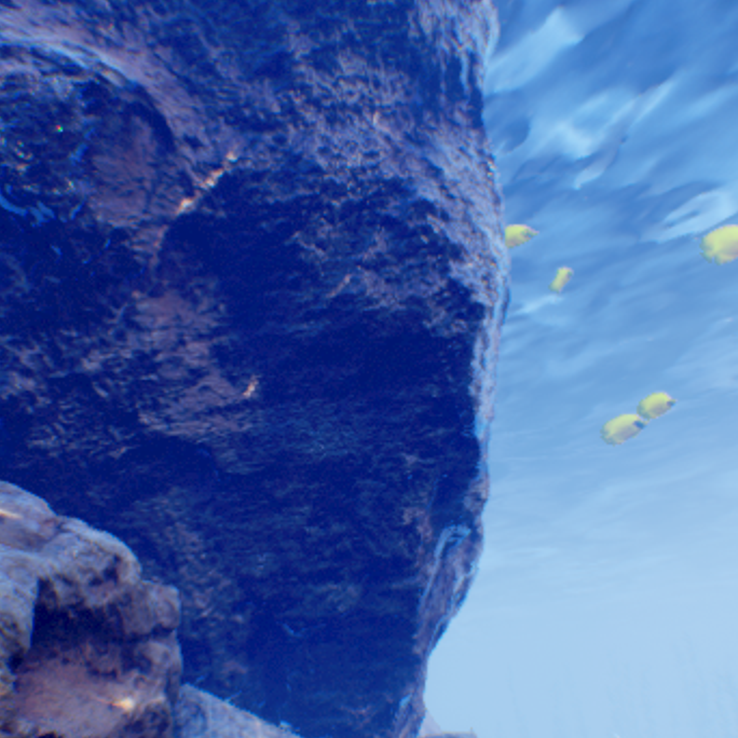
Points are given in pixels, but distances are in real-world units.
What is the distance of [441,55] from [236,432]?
3618 millimetres

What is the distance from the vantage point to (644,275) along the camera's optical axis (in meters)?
15.9

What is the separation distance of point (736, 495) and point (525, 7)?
96.3ft

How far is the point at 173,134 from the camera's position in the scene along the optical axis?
4966 millimetres

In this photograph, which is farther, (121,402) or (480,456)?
(480,456)

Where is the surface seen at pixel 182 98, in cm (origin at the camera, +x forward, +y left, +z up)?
(522, 137, 193)

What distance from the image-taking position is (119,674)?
13.0 ft

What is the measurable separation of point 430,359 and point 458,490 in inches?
50.5

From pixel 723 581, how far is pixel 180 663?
60.9 m

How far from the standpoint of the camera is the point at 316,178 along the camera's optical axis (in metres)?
5.42

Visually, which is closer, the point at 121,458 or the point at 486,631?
the point at 121,458

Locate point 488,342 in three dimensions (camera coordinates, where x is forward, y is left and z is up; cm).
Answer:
(566, -95, 19)

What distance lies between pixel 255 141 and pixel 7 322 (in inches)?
87.1

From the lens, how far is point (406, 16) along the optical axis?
19.1ft

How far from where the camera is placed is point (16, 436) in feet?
15.1

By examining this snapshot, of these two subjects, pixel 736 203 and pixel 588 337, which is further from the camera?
pixel 588 337

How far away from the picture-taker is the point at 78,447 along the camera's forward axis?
4.81 m

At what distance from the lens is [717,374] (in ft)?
68.3

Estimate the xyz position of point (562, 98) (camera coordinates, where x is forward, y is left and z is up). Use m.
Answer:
(11.44, -2.99, 4.15)

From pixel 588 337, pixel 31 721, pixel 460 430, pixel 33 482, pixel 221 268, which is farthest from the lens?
pixel 588 337

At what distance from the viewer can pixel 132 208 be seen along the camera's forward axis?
472cm

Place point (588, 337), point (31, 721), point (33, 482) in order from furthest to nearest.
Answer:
point (588, 337) → point (33, 482) → point (31, 721)

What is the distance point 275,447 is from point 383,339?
1.22m
